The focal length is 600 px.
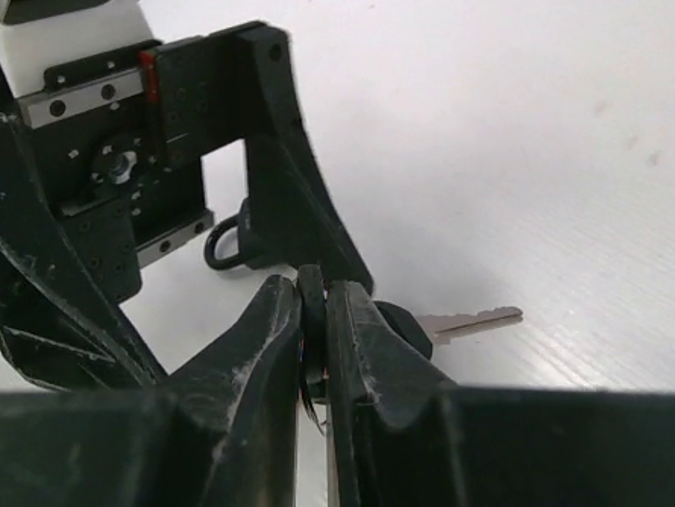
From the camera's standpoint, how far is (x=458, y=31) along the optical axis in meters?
0.42

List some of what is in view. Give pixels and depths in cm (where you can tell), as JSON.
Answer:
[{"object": "blade", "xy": [474, 319]}, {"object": "key", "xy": [316, 313], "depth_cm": 12.9}]

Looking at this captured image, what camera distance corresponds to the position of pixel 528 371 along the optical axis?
0.972 ft

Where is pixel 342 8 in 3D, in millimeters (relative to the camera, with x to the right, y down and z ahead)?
(4, -209, 497)

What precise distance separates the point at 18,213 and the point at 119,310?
0.141 feet

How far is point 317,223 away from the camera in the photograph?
0.25 meters

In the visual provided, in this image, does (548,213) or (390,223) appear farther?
(390,223)

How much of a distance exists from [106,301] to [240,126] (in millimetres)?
104

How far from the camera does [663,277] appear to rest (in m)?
0.28

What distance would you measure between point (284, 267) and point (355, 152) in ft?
0.31

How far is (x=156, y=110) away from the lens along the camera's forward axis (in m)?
0.23

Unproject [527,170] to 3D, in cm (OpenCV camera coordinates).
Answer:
(11.0, -4.8, 34.4)

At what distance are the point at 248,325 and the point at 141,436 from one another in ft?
0.24

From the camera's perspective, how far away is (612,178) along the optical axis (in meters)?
0.32

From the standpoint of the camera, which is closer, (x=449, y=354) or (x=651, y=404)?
(x=651, y=404)

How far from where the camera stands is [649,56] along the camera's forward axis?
33.6 cm

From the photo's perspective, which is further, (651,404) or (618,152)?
(618,152)

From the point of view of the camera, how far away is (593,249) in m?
0.31
